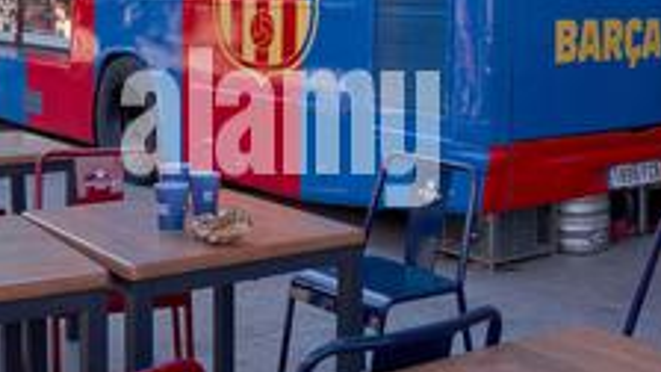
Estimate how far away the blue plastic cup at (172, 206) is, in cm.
355.7
